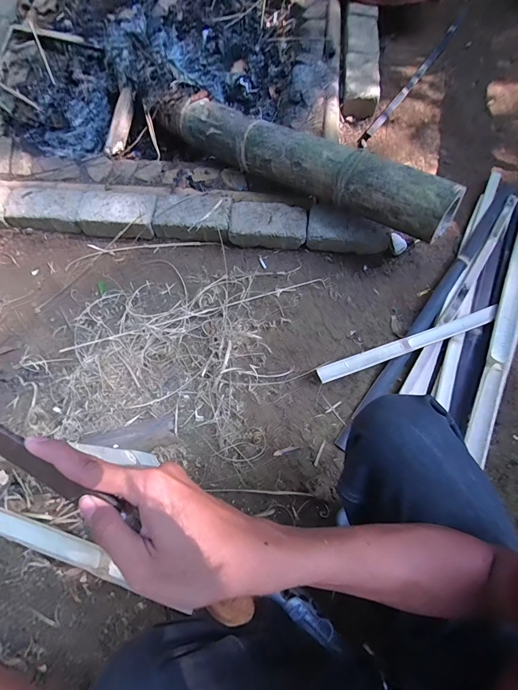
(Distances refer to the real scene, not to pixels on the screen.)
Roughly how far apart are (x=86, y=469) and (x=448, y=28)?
1702mm

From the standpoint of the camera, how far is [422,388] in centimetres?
79.4

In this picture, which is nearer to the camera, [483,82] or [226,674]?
[226,674]

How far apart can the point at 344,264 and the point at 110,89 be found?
96.9 cm

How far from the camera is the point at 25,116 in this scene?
115.3cm

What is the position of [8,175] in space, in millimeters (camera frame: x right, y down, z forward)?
(-747, -506, 1031)

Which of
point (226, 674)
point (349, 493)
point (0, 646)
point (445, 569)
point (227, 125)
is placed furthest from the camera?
point (227, 125)

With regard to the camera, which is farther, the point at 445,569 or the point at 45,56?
the point at 45,56

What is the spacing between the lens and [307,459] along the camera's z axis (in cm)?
74.4

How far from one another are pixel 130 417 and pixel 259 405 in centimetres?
29.5

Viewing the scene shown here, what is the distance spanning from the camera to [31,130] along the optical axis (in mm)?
1150

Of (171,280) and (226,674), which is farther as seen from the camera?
(171,280)

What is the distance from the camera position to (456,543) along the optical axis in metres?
0.30

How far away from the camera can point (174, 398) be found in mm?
802

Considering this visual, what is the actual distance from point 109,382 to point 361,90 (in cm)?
112.7

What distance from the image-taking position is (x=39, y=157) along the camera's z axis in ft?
3.45

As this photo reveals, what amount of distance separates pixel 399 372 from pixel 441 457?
467 mm

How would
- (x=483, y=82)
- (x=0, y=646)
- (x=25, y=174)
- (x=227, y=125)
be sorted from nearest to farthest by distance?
(x=0, y=646) → (x=227, y=125) → (x=25, y=174) → (x=483, y=82)

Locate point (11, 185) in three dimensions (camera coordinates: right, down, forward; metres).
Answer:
(-0.722, -0.466, 1.010)

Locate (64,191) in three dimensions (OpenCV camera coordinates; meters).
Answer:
(-0.550, -0.435, 0.980)

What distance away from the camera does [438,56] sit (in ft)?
3.92

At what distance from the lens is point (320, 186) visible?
0.81m

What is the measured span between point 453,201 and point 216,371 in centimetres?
61.5
